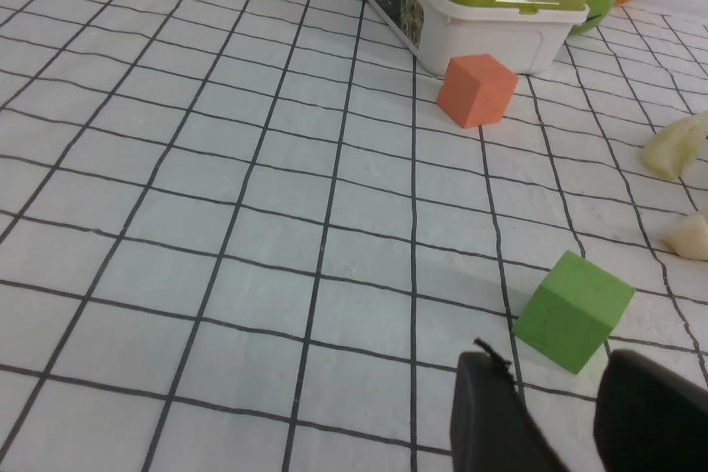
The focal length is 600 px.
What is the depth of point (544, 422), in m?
0.255
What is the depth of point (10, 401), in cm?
22.4
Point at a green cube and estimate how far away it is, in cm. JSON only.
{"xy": [574, 316], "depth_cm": 26.3}
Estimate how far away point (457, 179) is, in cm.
38.2
